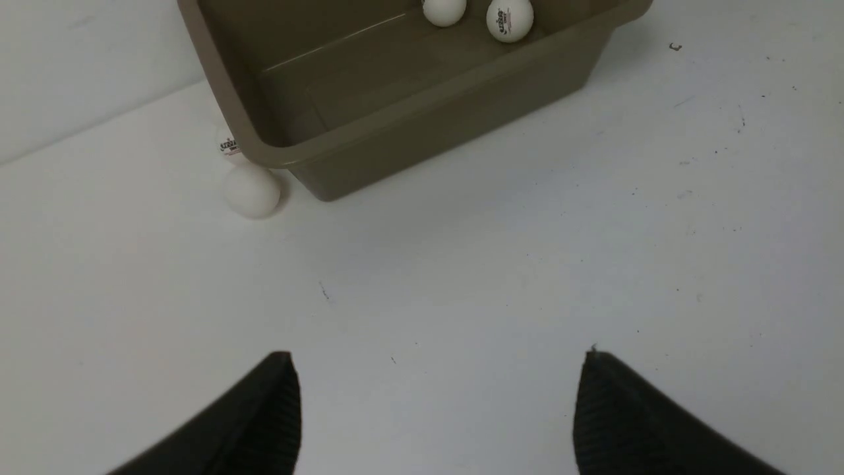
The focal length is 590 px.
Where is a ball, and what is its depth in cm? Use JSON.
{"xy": [250, 183], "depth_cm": 43.8}
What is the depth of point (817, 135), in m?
0.479
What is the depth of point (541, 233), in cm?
44.0
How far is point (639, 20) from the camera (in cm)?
56.4
